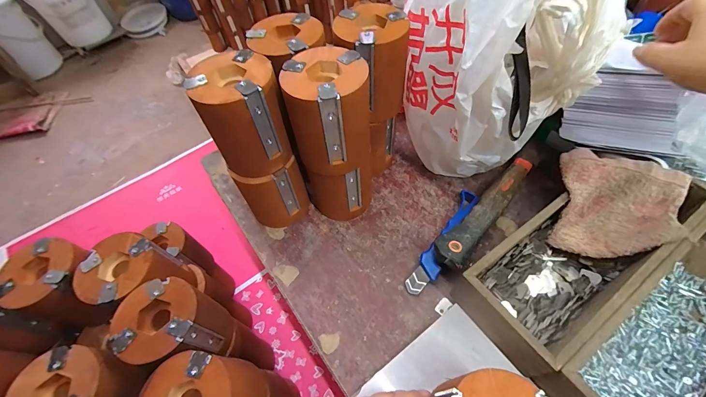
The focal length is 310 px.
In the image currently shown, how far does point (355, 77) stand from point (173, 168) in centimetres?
68.9

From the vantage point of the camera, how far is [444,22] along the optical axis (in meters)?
0.28

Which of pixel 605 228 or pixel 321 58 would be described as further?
pixel 605 228

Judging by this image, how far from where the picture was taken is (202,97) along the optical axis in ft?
0.87

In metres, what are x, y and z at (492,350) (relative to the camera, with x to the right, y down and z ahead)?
(0.138, 0.150, 0.311)

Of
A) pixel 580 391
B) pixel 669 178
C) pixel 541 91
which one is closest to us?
pixel 580 391

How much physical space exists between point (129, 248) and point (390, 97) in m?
0.33

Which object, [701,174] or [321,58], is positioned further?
[701,174]

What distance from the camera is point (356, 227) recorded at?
0.41 metres

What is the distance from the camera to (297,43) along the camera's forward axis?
30.8 cm

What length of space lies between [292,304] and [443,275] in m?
0.18

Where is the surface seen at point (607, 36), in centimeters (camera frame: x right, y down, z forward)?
(19.8, -12.6, 24.5)

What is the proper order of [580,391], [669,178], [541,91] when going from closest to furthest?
[580,391], [541,91], [669,178]

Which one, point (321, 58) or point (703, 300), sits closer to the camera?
point (321, 58)

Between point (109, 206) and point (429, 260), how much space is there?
82.3 centimetres

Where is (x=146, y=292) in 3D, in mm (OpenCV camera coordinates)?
(-205, 93, 312)

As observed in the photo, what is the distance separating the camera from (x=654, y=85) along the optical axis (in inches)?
12.81

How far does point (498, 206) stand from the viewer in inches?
14.94

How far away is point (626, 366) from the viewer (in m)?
0.28

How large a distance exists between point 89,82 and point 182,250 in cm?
201.2

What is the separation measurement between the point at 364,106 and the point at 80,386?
1.168 feet

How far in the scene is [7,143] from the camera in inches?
60.85

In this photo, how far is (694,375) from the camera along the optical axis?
27.6 cm
